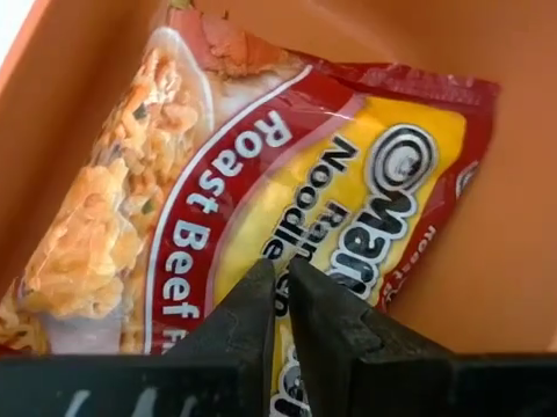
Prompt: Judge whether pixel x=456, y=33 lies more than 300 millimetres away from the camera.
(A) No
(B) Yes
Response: (A)

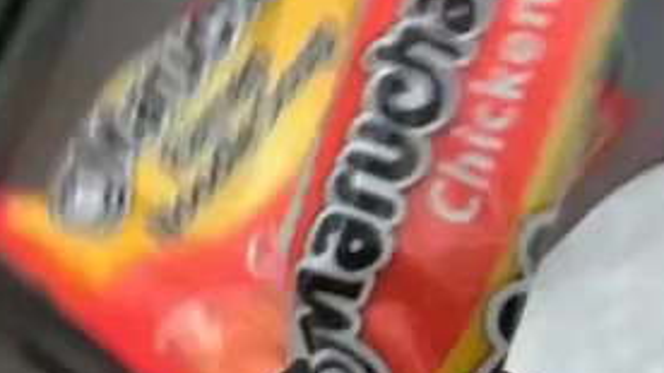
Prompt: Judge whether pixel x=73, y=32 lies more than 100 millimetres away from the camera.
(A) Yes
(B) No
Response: (A)

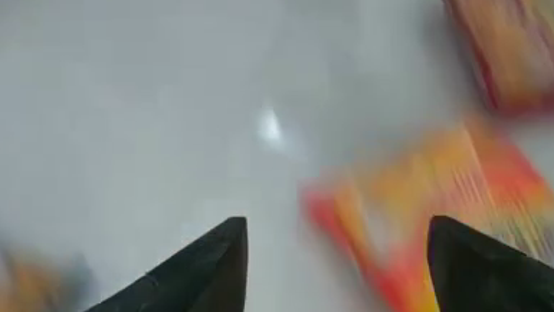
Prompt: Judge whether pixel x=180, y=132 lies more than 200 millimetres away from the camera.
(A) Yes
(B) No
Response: (A)

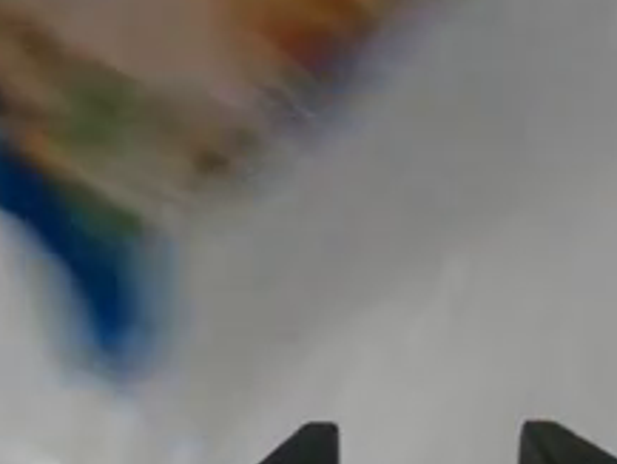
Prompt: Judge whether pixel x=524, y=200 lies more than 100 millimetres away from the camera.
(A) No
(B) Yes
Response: (B)

